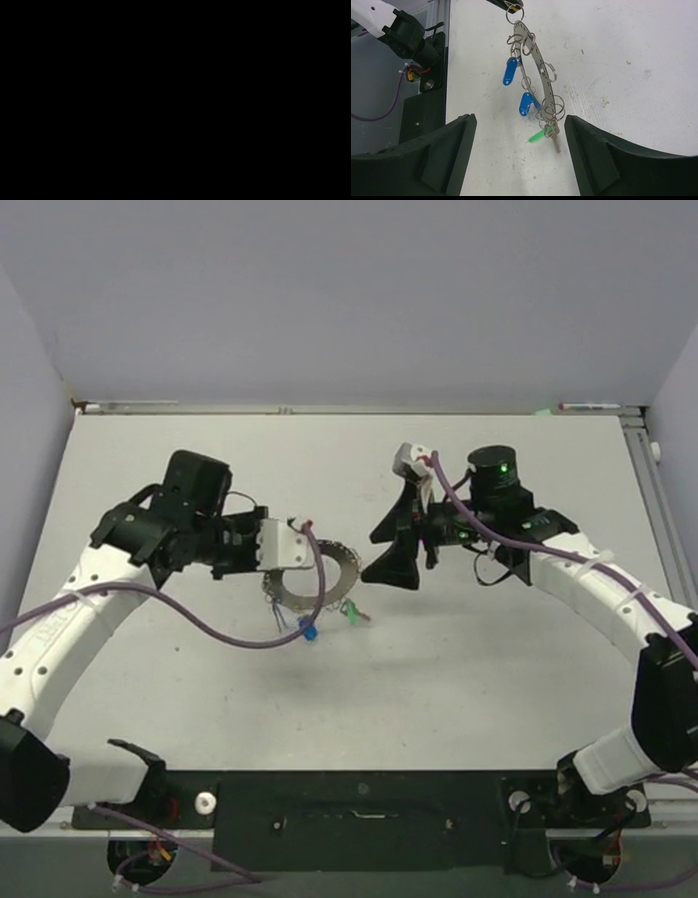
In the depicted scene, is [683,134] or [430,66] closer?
[683,134]

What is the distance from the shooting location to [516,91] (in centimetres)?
39.4

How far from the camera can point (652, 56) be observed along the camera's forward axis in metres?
0.33

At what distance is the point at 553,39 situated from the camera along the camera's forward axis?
1.374ft

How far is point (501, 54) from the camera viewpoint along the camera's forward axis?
0.45m

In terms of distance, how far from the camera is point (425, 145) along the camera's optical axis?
80 mm

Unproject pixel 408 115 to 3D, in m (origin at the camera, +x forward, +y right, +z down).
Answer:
(0.461, -0.300, 0.047)

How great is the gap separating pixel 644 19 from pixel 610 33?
74mm

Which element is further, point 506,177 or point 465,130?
point 506,177

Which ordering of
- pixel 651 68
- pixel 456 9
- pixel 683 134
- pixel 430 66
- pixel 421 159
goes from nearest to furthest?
1. pixel 421 159
2. pixel 683 134
3. pixel 651 68
4. pixel 430 66
5. pixel 456 9

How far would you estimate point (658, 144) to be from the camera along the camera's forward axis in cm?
27.9

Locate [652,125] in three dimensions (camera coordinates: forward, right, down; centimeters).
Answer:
(29.1, 21.5, 4.7)

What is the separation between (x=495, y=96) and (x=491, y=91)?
0.02 m

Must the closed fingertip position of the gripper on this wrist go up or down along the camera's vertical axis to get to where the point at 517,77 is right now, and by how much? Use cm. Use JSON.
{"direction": "up", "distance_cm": 6.4}

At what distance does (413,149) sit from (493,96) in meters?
0.34

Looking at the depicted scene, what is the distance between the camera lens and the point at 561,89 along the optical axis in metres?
0.36

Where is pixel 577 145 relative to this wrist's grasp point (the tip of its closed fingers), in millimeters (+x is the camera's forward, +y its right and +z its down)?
(-29, 40, 14)

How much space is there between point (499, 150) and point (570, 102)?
17.1 cm

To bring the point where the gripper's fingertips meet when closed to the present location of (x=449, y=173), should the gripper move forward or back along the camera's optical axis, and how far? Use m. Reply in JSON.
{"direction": "back", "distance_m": 0.050}

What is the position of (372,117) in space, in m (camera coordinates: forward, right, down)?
(0.505, -0.435, 0.058)

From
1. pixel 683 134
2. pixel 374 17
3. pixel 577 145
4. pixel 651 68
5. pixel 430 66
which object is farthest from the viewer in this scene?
pixel 430 66

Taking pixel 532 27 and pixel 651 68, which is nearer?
pixel 651 68

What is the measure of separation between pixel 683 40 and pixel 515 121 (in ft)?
1.17

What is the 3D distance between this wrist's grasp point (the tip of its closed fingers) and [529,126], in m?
0.21

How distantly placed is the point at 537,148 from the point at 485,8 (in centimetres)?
44.6

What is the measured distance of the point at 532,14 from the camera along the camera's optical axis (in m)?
0.47

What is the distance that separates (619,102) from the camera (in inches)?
12.62
